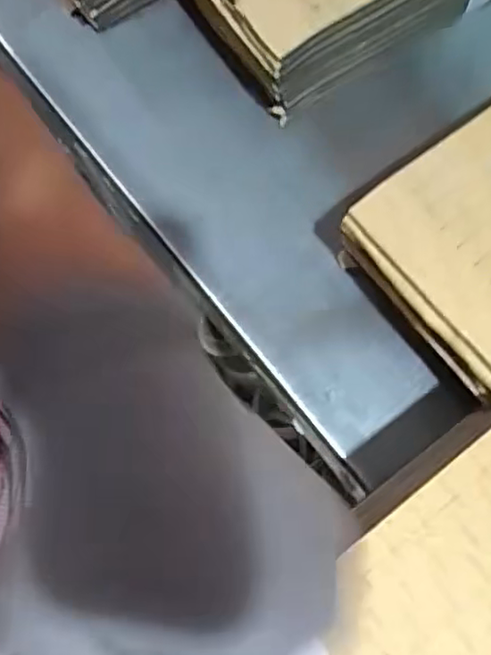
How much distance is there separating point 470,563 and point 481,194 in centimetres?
14.8

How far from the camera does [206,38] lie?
0.353m

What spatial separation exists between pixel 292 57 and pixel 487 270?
0.131m

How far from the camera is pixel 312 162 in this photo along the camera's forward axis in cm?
33.7

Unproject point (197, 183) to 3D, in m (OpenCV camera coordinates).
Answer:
(-0.024, -0.074, 0.331)

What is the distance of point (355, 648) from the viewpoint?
0.690ft

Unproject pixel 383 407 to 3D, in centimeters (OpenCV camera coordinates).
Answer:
(6.7, 3.9, 29.9)

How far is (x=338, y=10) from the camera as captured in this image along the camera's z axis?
11.35 inches

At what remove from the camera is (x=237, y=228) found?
327mm

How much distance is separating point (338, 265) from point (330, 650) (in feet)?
0.590

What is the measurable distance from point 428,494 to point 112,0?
296 mm

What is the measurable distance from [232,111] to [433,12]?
0.118 meters

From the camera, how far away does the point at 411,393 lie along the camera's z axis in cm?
30.0

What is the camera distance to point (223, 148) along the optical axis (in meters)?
0.336

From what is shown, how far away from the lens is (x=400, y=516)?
22.1 cm

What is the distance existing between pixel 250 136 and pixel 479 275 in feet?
0.486

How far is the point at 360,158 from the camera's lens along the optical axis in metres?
0.347

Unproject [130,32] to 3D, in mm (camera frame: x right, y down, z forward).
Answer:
(-63, -163, 359)
